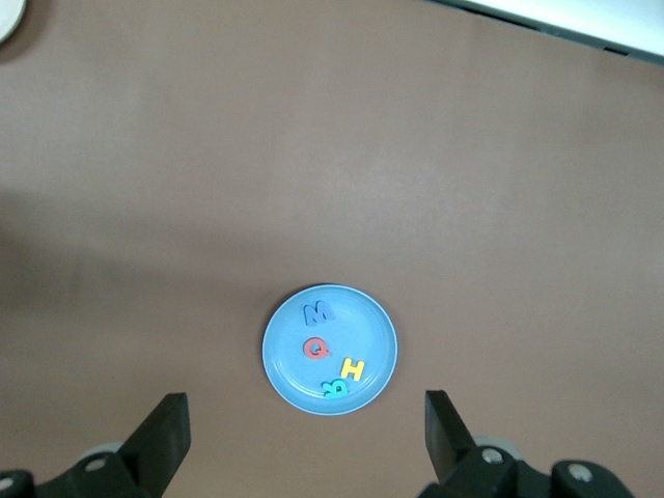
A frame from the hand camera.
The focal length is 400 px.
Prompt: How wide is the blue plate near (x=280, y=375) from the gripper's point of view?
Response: 19.9 cm.

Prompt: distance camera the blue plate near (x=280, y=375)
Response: 59.8 cm.

